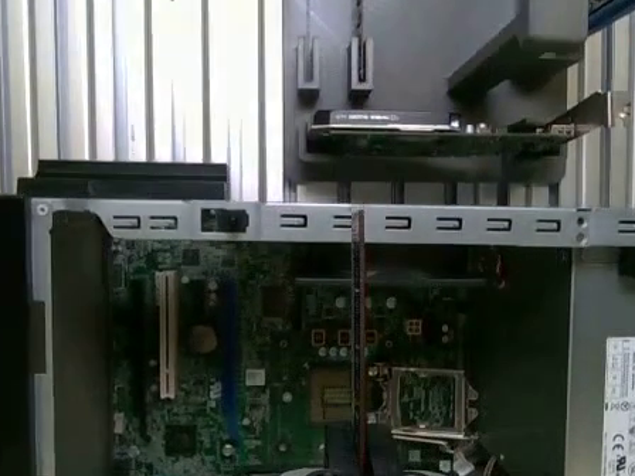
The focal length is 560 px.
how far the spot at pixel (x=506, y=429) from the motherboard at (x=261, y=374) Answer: 16.6 centimeters
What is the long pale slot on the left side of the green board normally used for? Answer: Plugging in an expansion card
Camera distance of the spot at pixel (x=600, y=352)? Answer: 26.1 centimeters
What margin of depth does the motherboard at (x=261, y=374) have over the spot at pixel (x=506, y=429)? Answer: 6.3 centimeters
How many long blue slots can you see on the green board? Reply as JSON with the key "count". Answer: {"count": 1}
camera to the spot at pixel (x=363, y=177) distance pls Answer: 40.5 centimeters
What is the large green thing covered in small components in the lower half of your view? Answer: It is a computer motherboard inside an open metal case.
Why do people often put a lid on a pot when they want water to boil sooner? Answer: The lid keeps heat and steam from escaping, so the water warms up faster.
